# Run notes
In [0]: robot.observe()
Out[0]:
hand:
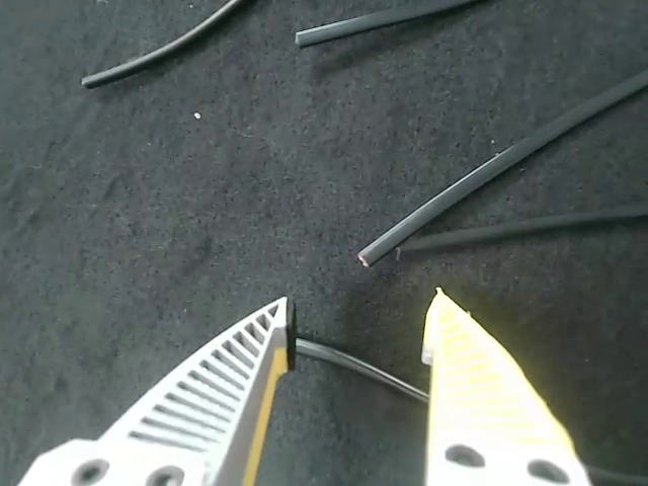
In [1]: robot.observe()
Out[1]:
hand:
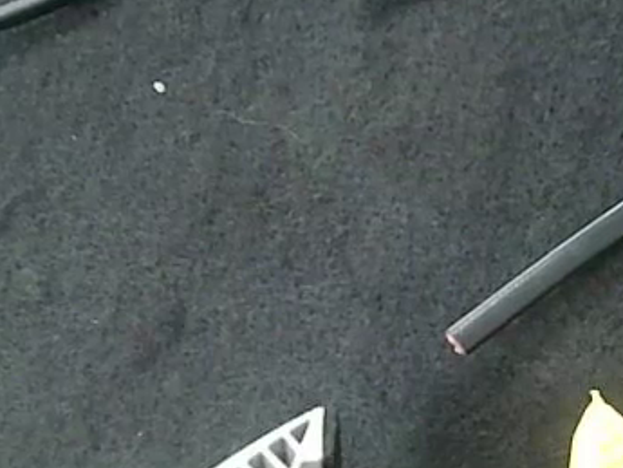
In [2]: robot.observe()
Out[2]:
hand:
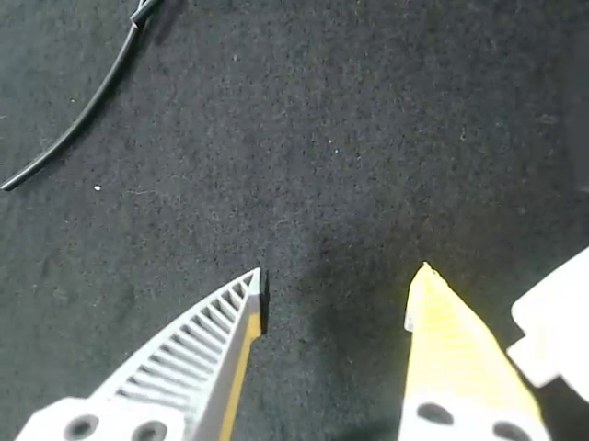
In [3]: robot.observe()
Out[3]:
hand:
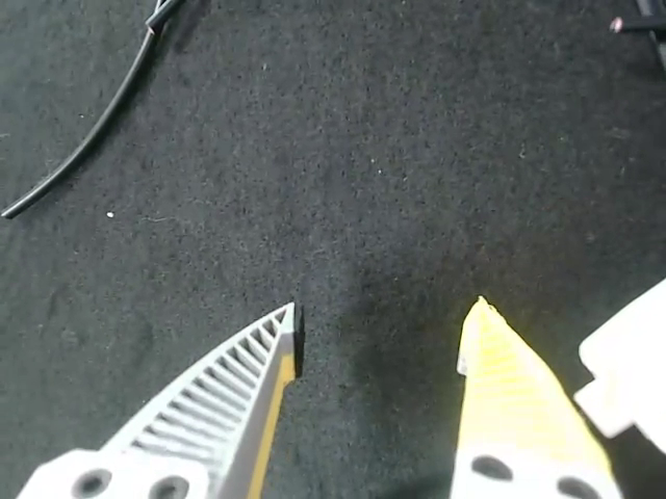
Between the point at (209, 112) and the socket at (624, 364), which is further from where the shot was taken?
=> the point at (209, 112)
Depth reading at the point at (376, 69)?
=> ~5.8 in
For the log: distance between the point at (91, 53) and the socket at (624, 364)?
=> ~8.0 in
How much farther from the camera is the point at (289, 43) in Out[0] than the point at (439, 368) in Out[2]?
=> 2.7 in
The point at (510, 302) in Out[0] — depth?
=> ~5.0 in
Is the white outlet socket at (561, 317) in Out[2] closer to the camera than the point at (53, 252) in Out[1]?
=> yes
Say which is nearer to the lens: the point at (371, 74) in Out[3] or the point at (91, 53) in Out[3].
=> the point at (371, 74) in Out[3]
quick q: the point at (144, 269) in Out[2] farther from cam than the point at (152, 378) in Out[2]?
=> yes
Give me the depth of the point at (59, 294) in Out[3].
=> ~7.0 in
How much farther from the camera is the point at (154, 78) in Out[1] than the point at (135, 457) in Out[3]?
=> 3.4 in
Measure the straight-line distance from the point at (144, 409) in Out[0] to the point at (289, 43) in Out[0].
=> ~4.7 in
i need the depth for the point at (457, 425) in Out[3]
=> ~5.1 in
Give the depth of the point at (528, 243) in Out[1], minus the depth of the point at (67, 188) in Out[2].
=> -1.7 in
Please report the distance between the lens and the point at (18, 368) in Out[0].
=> ~6.3 in
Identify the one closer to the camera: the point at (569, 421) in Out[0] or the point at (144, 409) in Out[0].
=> the point at (144, 409) in Out[0]
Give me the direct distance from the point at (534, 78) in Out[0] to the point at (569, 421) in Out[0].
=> ~3.8 in
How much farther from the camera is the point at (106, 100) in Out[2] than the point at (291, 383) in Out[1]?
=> 1.3 in
